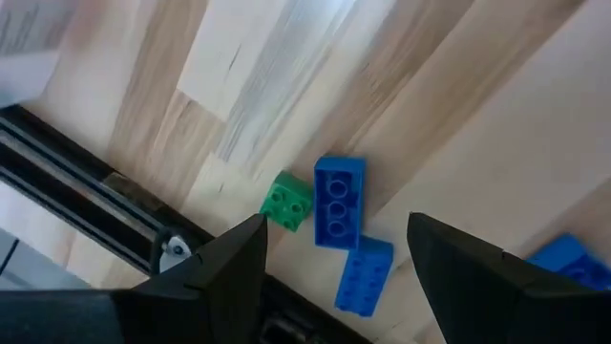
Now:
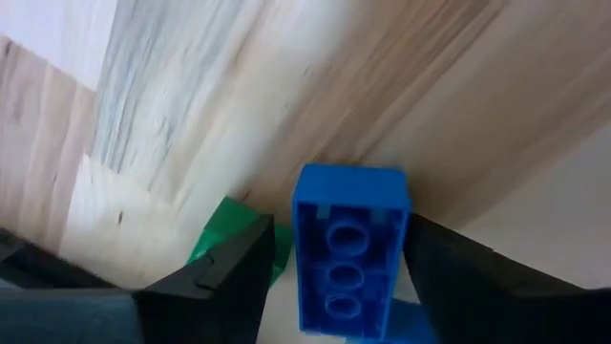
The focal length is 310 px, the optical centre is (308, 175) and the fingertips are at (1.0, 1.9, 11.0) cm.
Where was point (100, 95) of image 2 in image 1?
[226, 123]
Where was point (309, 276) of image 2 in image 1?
[320, 212]
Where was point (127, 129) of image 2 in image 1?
[235, 140]
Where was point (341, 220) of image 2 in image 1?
[335, 179]
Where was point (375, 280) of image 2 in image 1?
[352, 214]
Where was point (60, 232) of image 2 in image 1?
[185, 197]
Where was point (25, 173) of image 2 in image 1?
[176, 163]
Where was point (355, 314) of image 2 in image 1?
[343, 234]
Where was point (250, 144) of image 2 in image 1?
[294, 147]
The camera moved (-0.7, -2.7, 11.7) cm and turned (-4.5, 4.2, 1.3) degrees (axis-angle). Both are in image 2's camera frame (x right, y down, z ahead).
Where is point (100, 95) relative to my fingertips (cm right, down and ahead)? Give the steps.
Match in image 1: (226, 123)
Lens distortion: small
With the camera's turn undone = (226, 123) rotated by (4.5, -4.2, -1.3) degrees = (198, 98)
Disparity in x = 198 - 100 = 98 px
Pixels from centre = 198 - 308 = -110 px
Depth = (focal length * move right - pixels from centre * move ahead) / disparity = (310 * (-0.7) - (-110) * 11.7) / 98 = (-217 - (-1287)) / 98 = 1070 / 98 = 10.9 cm
Right of the camera = (x - centre x) * depth / focal length = (100 - 308) * 10.9 / 310 = -7.3 cm
Down from the camera = (y - centre y) * depth / focal length = (95 - 175) * 10.9 / 310 = -2.8 cm
From the fingertips = (right, down, depth) - fingertips = (-7.3, -2.8, 10.9) - (1.0, 1.9, 11.0) = (-8.3, -4.7, -0.1) cm
Between the fingers? no
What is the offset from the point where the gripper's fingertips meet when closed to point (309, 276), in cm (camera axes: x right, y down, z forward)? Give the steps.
Match in image 1: (320, 212)
Lens distortion: small
With the camera's turn undone = (320, 212) rotated by (4.5, -4.2, -1.3) degrees = (298, 187)
Disparity in y = 187 - 276 = -89 px
Pixels from centre = 187 - 175 = 12 px
Depth = (focal length * move down - pixels from centre * move ahead) / disparity = (310 * (-2.7) - 12 * 11.7) / (-89) = (-837 - 140.4) / (-89) = -977.4 / (-89) = 11.0 cm
Right of the camera = (x - centre x) * depth / focal length = (309 - 308) * 11.0 / 310 = 0.0 cm
Down from the camera = (y - centre y) * depth / focal length = (276 - 175) * 11.0 / 310 = 3.6 cm
From the fingertips = (right, down, depth) - fingertips = (0.0, 3.6, 11.0) - (1.0, 1.9, 11.0) = (-1.0, 1.7, 0.0) cm
Between the fingers? maybe
